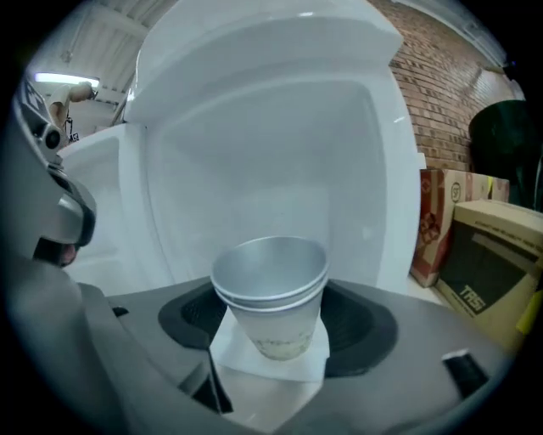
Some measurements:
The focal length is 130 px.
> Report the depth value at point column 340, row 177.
The estimated depth of point column 340, row 177 from the camera is 8.7 inches.
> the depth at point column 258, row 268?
In this image, the depth of point column 258, row 268 is roughly 3.9 inches.
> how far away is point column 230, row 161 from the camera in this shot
From where the picture was taken, point column 230, row 161 is about 10.3 inches away.
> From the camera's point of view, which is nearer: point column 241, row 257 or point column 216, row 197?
In the depth comparison of point column 241, row 257 and point column 216, row 197, the closer one is point column 241, row 257.
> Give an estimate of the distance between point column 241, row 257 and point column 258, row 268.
Point column 258, row 268 lies at a distance from point column 241, row 257 of about 0.6 inches.
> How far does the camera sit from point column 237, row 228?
The distance from the camera to point column 237, row 228 is 11.3 inches.
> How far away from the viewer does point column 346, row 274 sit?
The depth at point column 346, row 274 is 9.2 inches.
